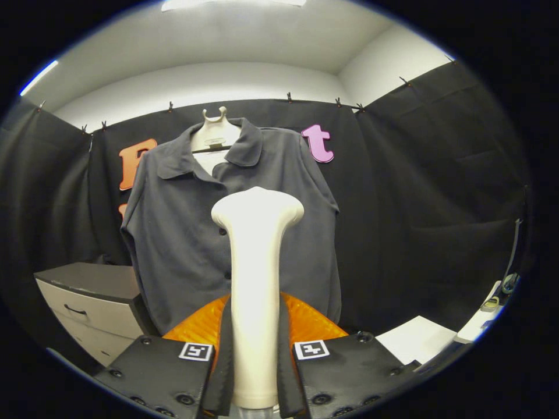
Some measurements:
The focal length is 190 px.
From this vantage point, how far off is the spot at column 369, row 132?
Looks like 1.191 m.
Range to the spot at column 304, row 182?
The spot at column 304, row 182 sits about 0.398 m away.
The spot at column 180, row 131: more than 0.6 m from the lens or not?
yes
Estimate the distance between the camera and the spot at column 200, row 217.
Around 0.354 m.
Please tell me the depth of the spot at column 315, row 104 as seen from the camera.
1.207 m.
I want to know how far the spot at column 338, row 131 is from the camera.
Around 1.214 m.
How long would a straight line from the spot at column 369, row 132 to the spot at column 315, row 104 be?
Around 0.457 m, point to point.
